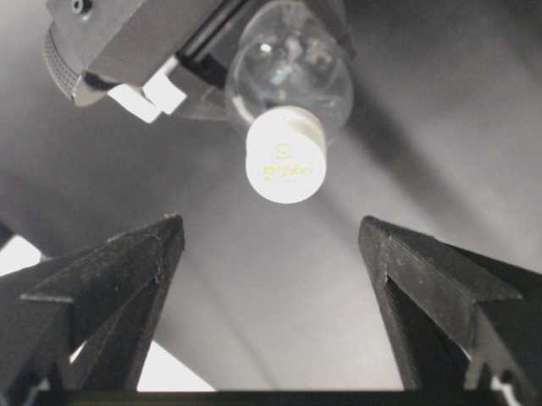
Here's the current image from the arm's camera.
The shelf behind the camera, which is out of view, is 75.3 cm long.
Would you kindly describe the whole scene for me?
A clear container with a round white cap bearing yellow markings sits on a grey surface, next to a dark device with a ridged round part. Two dark gripper fingers reach in from the lower corners. There are also bright white patches along the left and lower left.
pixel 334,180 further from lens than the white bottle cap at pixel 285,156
Yes.
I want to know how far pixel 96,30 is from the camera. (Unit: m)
Roughly 0.182 metres.
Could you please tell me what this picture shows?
It shows a clear, rounded container with a white cap on a grey surface, seen from above between two dark gripper fingers.
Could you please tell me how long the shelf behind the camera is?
The shelf is 75.3 cm long.
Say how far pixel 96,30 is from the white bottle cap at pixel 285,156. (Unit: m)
Roughly 0.076 metres.
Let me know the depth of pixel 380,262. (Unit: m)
Roughly 0.137 metres.
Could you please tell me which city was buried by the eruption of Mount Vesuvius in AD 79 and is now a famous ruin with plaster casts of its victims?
That city was Pompeii.
